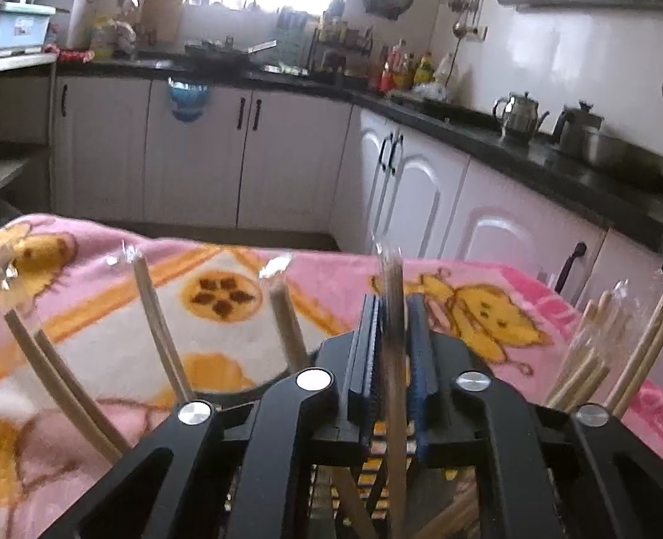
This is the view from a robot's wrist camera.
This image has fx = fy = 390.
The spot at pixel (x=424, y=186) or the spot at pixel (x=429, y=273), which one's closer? The spot at pixel (x=429, y=273).
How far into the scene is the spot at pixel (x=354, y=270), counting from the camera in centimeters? 49.9 cm.
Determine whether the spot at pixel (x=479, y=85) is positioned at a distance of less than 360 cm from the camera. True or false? True.
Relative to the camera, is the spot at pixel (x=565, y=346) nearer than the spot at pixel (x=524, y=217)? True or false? True.
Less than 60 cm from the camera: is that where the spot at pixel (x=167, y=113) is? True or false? False.
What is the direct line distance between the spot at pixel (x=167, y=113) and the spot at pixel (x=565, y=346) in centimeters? 142.2 cm.
